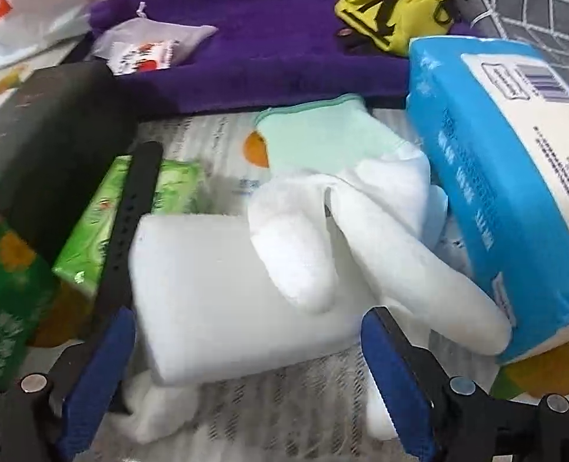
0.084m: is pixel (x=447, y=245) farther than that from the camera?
Yes.
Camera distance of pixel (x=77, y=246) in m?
0.15m.
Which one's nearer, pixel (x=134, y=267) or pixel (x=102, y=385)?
Pixel (x=102, y=385).
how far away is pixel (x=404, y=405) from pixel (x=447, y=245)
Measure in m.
0.11m.
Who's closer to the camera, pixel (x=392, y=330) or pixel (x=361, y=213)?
Pixel (x=392, y=330).
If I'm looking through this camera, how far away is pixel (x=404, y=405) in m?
0.08m.
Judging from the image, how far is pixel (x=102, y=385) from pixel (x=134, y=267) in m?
0.05m.
